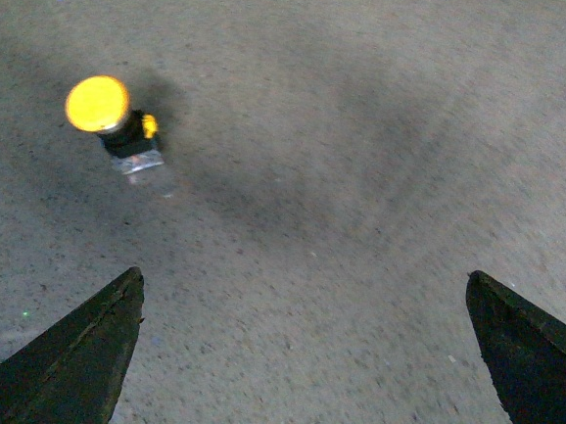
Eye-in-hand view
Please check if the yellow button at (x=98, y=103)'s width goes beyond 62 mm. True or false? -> False
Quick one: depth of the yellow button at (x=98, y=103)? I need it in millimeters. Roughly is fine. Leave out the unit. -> 238
